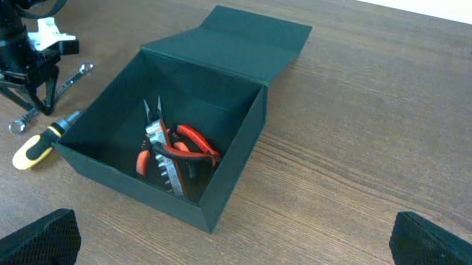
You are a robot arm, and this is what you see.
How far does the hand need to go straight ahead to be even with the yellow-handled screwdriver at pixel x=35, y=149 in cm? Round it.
roughly 30 centimetres
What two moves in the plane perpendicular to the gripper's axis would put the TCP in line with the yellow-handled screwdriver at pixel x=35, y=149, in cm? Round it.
27 centimetres left, 16 centimetres down
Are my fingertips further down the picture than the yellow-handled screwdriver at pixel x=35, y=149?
yes
